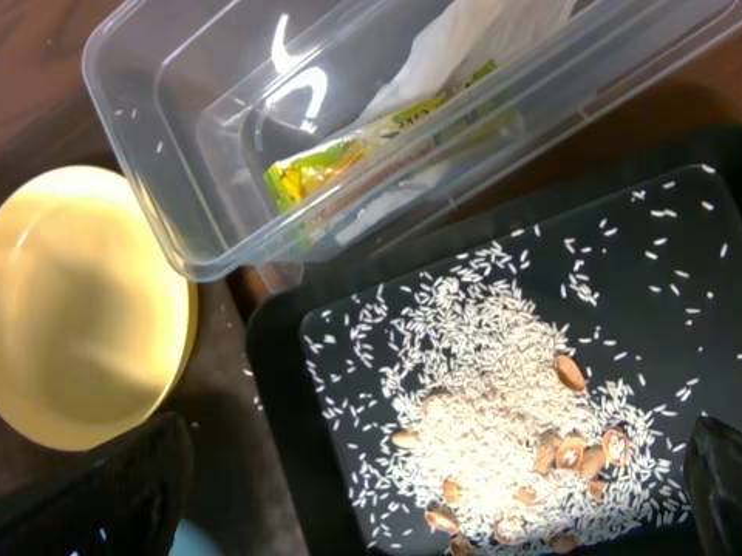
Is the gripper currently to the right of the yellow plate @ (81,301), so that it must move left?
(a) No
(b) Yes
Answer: b
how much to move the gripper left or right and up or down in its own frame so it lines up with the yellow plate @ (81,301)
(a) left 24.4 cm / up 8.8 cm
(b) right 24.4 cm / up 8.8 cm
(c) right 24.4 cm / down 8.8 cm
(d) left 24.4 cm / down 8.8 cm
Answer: d
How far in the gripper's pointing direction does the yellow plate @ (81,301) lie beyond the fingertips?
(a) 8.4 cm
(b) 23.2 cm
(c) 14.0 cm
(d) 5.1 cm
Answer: b
